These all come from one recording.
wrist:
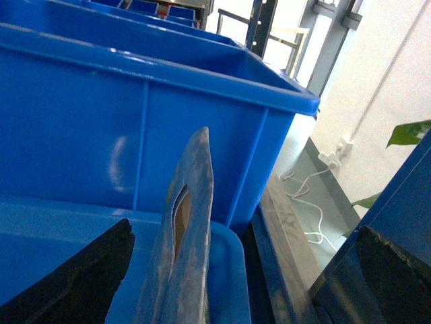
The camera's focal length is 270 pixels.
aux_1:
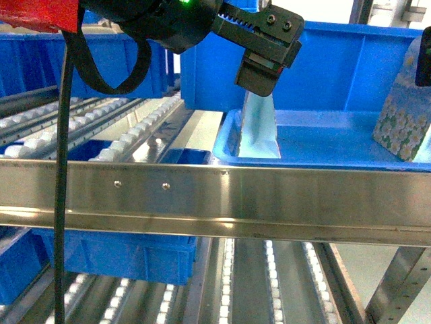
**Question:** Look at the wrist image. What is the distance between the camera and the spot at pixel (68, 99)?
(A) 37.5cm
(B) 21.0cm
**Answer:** (B)

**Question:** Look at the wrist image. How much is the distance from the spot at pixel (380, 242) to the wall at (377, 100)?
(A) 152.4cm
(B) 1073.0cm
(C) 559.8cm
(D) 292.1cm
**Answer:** (A)

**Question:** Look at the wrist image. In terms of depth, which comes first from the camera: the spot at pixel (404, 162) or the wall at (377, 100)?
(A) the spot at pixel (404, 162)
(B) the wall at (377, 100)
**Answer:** (A)

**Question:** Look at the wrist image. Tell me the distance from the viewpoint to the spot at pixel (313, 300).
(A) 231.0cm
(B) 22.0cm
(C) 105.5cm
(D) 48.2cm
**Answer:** (B)

